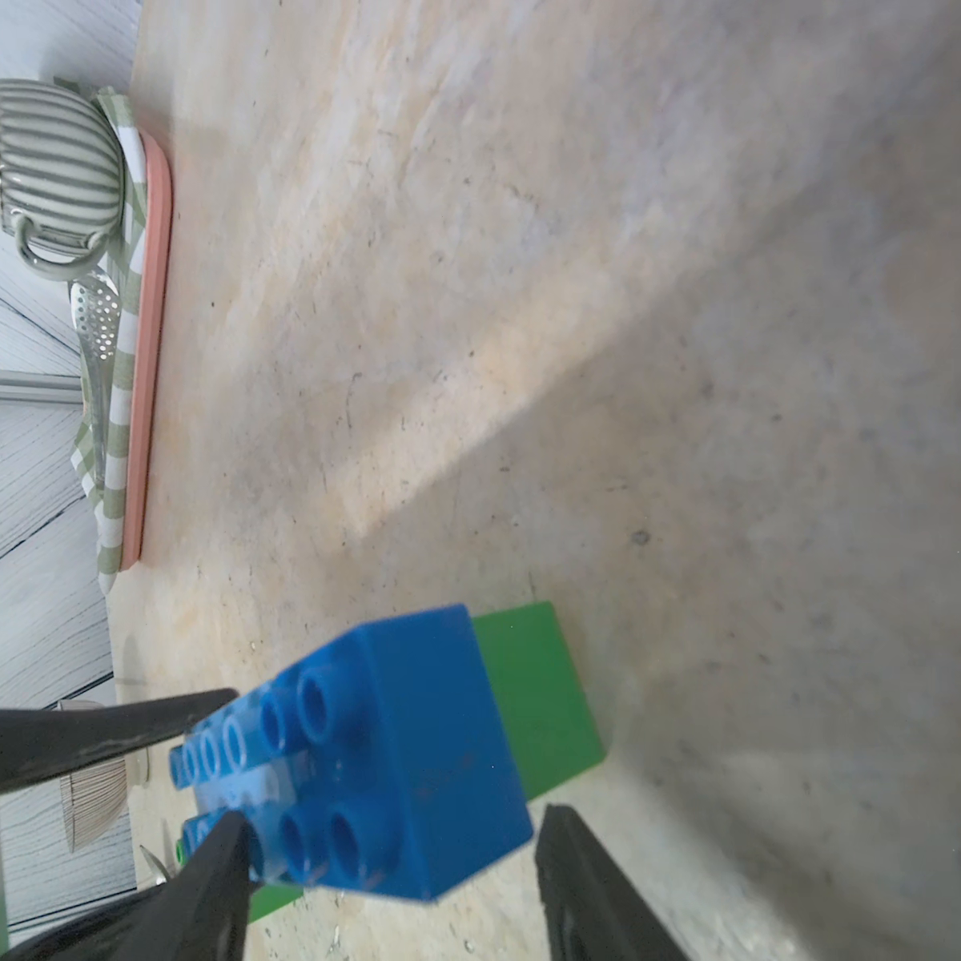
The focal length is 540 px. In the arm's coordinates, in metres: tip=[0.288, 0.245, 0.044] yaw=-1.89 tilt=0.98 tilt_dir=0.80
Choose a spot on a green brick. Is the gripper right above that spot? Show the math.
Green brick: pixel (542, 691)
Going straight down, the gripper lands at: (407, 817)
Gap right in the picture ≈ 0.008 m
Gap up in the picture ≈ 0.017 m
Picture right, in the arm's axes = (cos(yaw), sin(yaw)) = (cos(-1.89), sin(-1.89)) = (-0.314, -0.949)
Picture up, in the arm's axes = (-sin(yaw), cos(yaw)) = (0.949, -0.314)
Move = gap right × picture right + gap up × picture up = 0.008 × (-0.314, -0.949) + 0.017 × (0.949, -0.314) = (0.014, -0.013) m
Target = tip + move = (0.288, 0.245) + (0.014, -0.013) = (0.302, 0.232) m
Length of the move = √(0.014² + (-0.013)²) = 0.019 m
Lined up (within 0.02 m)? 0.019 < 0.02, so yes
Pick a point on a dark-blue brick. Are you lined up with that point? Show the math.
Dark-blue brick: pixel (409, 749)
Going straight down, the gripper lands at: (407, 817)
Gap right in the picture ≈ 0.018 m
Gap up in the picture ≈ 0.024 m
Picture right, in the arm's axes = (cos(yaw), sin(yaw)) = (cos(-1.89), sin(-1.89)) = (-0.314, -0.949)
Picture up, in the arm's axes = (-sin(yaw), cos(yaw)) = (0.949, -0.314)
Move = gap right × picture right + gap up × picture up = 0.018 × (-0.314, -0.949) + 0.024 × (0.949, -0.314) = (0.017, -0.025) m
Target = tip + move = (0.288, 0.245) + (0.017, -0.025) = (0.305, 0.220) m
Length of the move = √(0.017² + (-0.025)²) = 0.030 m
Lined up (within 0.02 m)? 0.030 ≥ 0.02, so no
